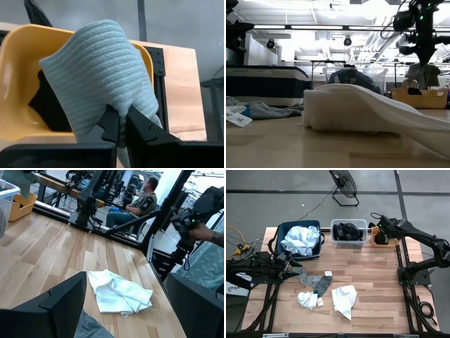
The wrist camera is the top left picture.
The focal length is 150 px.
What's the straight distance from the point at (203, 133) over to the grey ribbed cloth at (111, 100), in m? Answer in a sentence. The point at (203, 133) and the grey ribbed cloth at (111, 100) are 0.346 metres apart.
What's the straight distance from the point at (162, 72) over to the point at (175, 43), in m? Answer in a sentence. The point at (162, 72) and the point at (175, 43) are 1.215 metres apart.
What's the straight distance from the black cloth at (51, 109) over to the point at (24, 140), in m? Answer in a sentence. The black cloth at (51, 109) and the point at (24, 140) are 0.062 metres apart.
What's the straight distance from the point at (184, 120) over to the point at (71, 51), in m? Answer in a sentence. The point at (184, 120) and the point at (71, 51) are 0.308 metres apart.
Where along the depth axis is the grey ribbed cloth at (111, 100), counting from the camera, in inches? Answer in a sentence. Seen from the camera, the grey ribbed cloth at (111, 100) lies at a depth of 3.7 inches.
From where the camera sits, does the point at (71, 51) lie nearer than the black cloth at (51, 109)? yes
